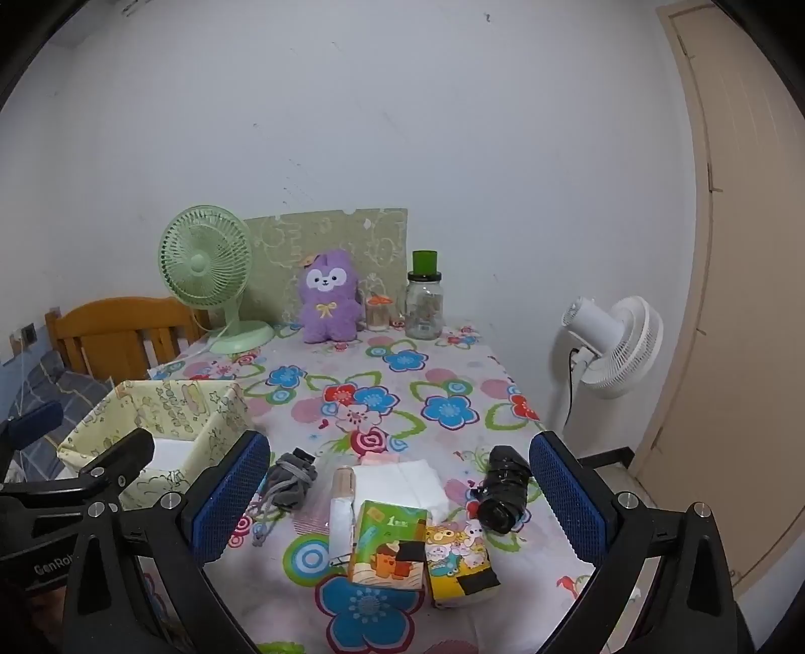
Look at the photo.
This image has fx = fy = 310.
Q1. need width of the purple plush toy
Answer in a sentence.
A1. The estimated width of the purple plush toy is 125 millimetres.

